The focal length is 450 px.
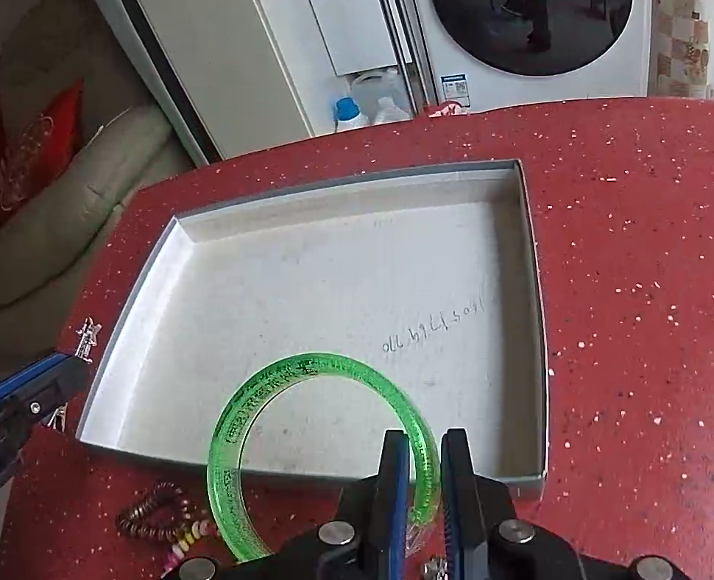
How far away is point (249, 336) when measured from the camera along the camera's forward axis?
0.309 m

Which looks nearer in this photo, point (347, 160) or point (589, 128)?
point (589, 128)

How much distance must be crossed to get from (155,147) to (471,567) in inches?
45.69

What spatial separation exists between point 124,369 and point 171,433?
7.1 cm

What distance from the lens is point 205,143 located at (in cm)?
109.4

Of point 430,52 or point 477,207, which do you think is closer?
point 477,207

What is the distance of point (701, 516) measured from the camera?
149 millimetres

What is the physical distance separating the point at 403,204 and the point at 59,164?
1.220 m

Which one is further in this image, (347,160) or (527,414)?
(347,160)

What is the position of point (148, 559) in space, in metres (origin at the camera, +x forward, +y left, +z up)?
(0.230, 0.141, -0.165)

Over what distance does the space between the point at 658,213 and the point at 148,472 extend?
0.400 metres

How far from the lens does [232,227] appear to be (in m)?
0.382

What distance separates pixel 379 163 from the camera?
39.8 cm

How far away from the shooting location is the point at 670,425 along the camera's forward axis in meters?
0.183

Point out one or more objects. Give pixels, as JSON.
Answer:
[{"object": "translucent green glittered plastic bangle", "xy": [322, 454]}]

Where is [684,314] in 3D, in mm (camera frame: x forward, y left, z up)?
(216, -191, -11)

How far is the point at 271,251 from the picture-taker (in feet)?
1.176

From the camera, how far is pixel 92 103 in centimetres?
117.7
